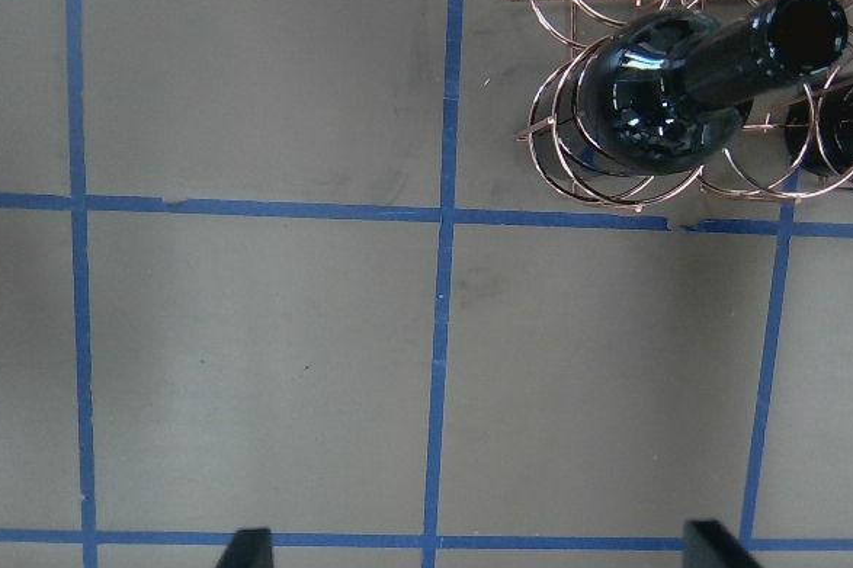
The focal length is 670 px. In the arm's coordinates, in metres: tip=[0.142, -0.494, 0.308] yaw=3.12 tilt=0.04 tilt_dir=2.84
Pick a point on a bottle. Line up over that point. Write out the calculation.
Bottle: pixel (667, 92)
Where the gripper would land: (424, 329)
Error right in the image ≈ 0.093 m
Error up in the image ≈ 0.126 m
Image right, in the arm's axes = (cos(yaw), sin(yaw)) = (cos(3.12), sin(3.12)) = (-1.000, 0.022)
Image up, in the arm's axes = (-sin(yaw), cos(yaw)) = (-0.022, -1.000)
Move = error right × image right + error up × image up = 0.093 × (-1.000, 0.022) + 0.126 × (-0.022, -1.000) = (-0.096, -0.124) m
Goal = tip + move = (0.142, -0.494) + (-0.096, -0.124) = (0.046, -0.618) m
Length of the move = √((-0.096)² + (-0.124)²) = 0.157 m
Lined up to begin with (within 0.02 m)? 0.157 ≥ 0.02, so no
